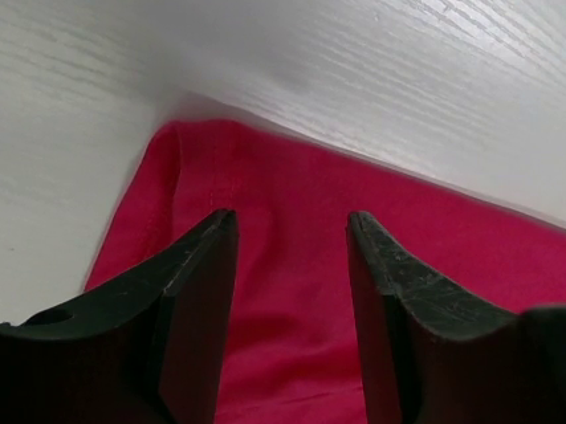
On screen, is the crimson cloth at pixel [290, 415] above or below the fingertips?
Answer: below
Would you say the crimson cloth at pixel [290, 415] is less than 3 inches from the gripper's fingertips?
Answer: no
